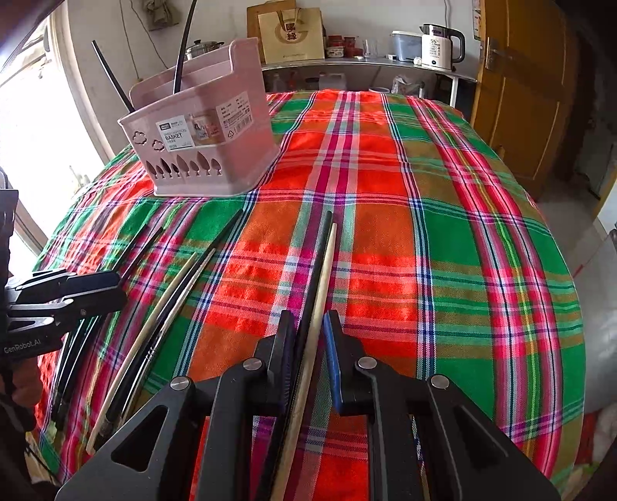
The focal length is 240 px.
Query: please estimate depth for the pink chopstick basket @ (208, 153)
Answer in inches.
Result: It's roughly 7.1 in from the lens.
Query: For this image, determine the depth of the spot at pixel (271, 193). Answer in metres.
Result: About 0.200 m.
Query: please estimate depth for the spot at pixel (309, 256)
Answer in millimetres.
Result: 155 mm.
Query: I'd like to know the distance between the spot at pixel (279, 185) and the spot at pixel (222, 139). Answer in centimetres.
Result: 6.6 cm
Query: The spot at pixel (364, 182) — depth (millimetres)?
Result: Close to 195 mm.
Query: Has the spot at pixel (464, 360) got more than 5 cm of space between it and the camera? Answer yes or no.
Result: yes
